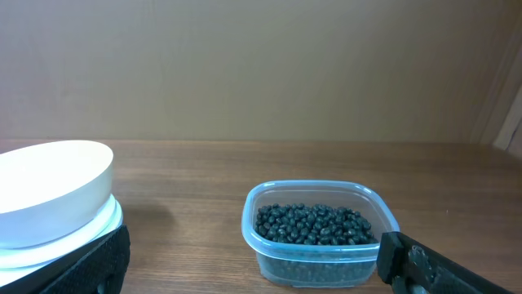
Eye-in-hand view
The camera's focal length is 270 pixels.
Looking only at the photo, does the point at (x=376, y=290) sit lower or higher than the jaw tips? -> Lower
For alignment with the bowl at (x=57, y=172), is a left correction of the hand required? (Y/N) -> Y
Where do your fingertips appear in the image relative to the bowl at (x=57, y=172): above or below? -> Below
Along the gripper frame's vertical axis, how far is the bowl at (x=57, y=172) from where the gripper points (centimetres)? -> Down: 12 centimeters
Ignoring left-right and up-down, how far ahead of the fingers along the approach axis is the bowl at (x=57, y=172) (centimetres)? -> Roughly 26 centimeters
